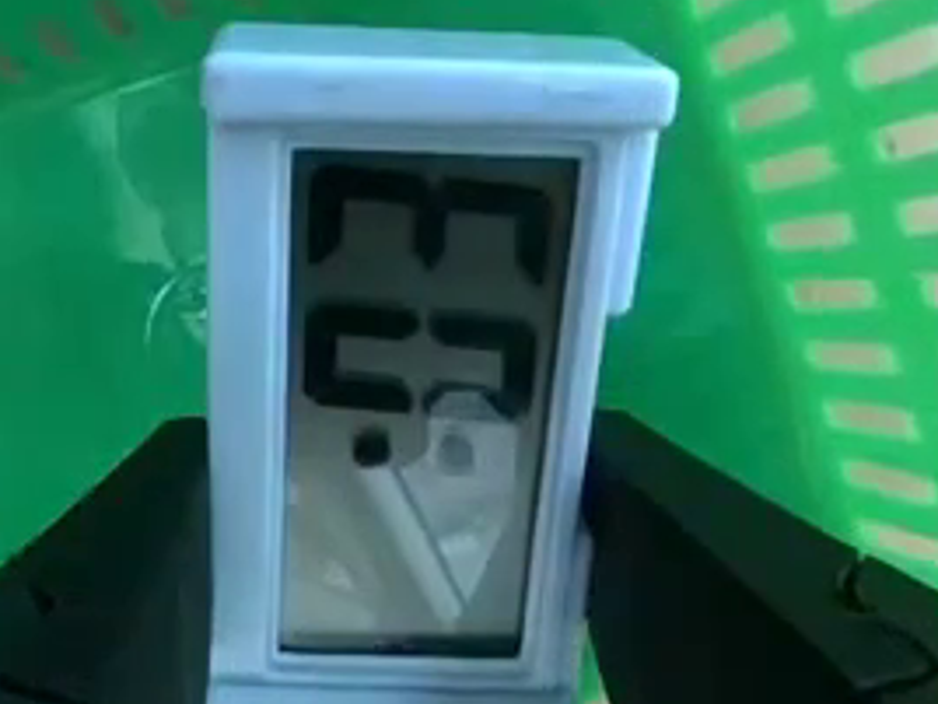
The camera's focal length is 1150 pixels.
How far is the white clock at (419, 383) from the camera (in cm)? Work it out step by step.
Physical span ≈ 3.0 cm
Opposite edges: (211, 383), (593, 383)
Apparent span = 593 − 211 = 382 px
Distance = focal length × physical span ÷ apparent span = 1150 × 3.0 ÷ 382 = 9.0 cm
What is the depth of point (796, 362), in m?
0.133
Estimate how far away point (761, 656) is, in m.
0.069
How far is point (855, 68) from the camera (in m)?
0.106
